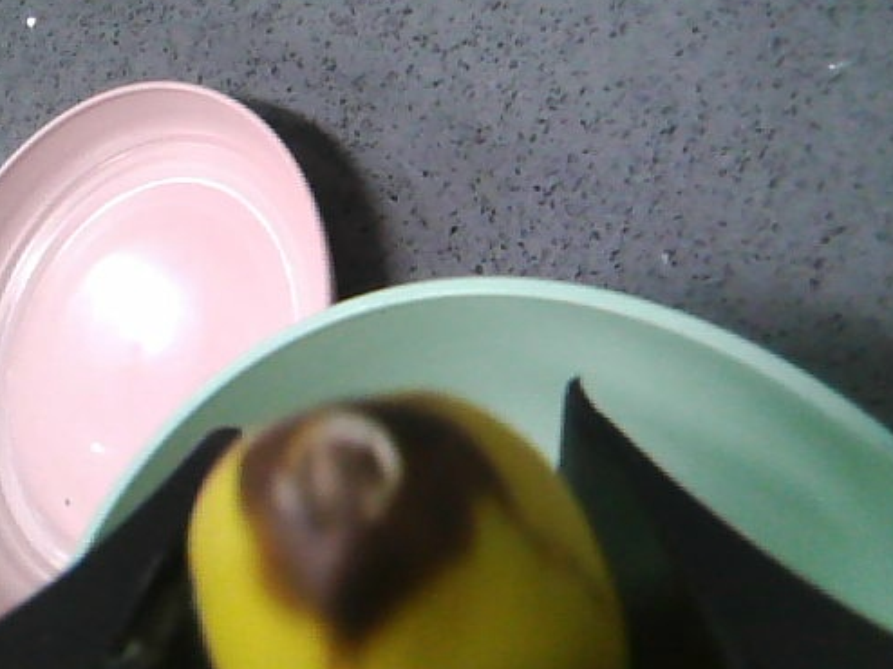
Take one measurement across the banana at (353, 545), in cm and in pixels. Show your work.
Actual span ≈ 3.9 cm
Edge pixels: (188, 545), (597, 545)
Apparent span = 597 - 188 = 409 px
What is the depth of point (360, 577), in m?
0.076
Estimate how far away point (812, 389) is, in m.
0.135
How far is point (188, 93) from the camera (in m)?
0.318
